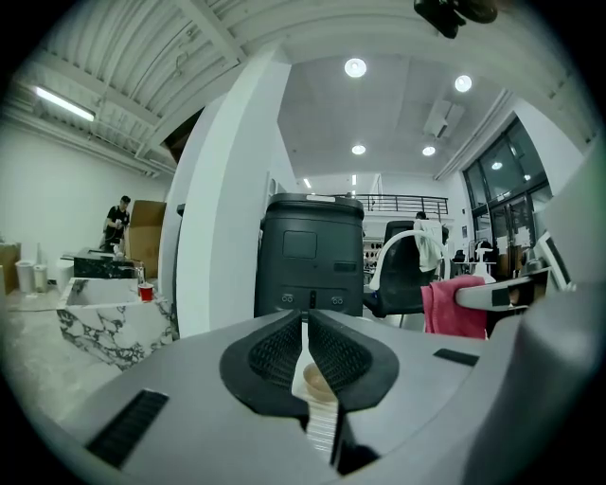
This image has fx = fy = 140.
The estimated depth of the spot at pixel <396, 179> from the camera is 550 centimetres.
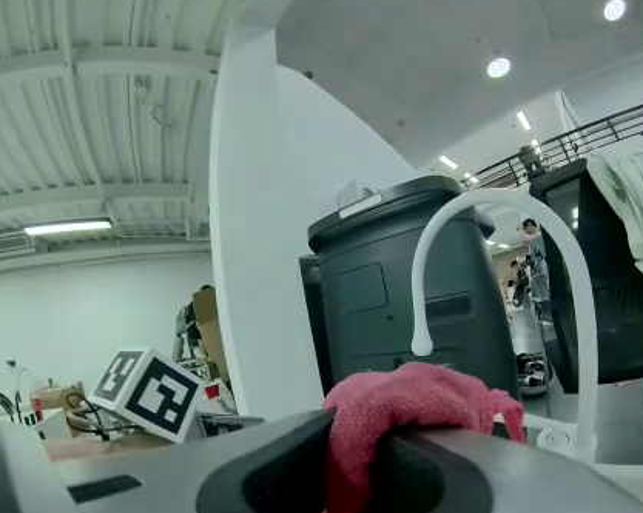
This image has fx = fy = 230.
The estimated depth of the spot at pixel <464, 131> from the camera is 460 centimetres.
